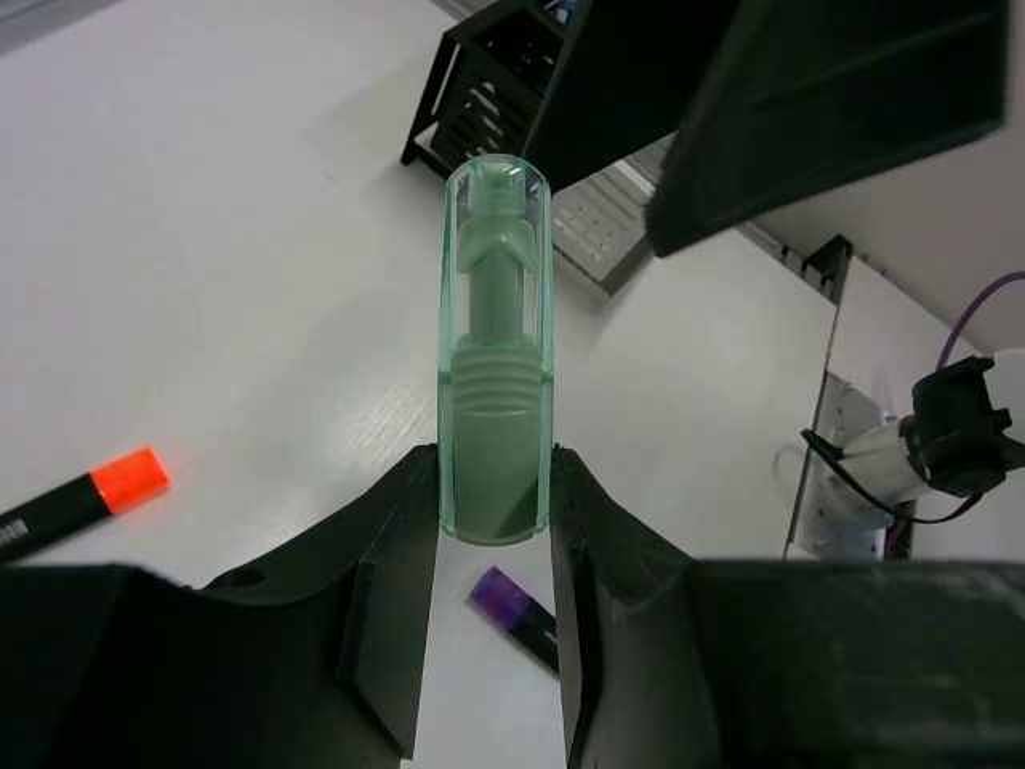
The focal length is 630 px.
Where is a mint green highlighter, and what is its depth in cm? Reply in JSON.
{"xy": [495, 351], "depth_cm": 14.8}
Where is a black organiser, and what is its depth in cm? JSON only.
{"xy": [479, 96], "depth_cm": 46.0}
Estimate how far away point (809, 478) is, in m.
0.564
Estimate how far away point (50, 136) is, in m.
0.426
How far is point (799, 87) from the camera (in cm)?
12.8
